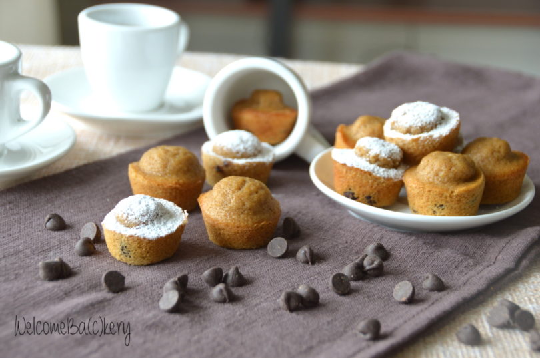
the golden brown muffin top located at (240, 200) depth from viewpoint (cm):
49.6
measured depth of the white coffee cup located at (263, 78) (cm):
63.2
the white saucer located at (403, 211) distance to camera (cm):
53.4
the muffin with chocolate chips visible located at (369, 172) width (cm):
3.8
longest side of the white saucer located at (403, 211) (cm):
11.0
